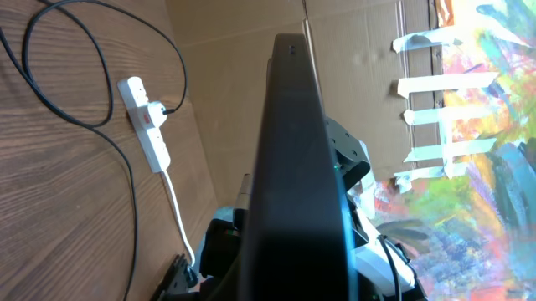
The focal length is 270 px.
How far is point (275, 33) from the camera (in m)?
0.878
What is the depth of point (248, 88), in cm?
92.9
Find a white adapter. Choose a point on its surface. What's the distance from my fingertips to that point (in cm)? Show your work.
Where the fingertips would meet: at (266, 247), depth ≈ 9.5 cm
White adapter: at (146, 112), depth ≈ 53.1 cm
Ahead = object depth - fingertip depth = 53.1 - 9.5 = 43.6 cm
Right of the fingertips ≈ -23.9 cm
Down from the fingertips ≈ -10.9 cm
Total distance = sqrt(ahead^2 + right^2 + down^2) = sqrt(43.6^2 + (-23.9)^2 + (-10.9)^2) = 50.9 cm
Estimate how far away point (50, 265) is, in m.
0.320
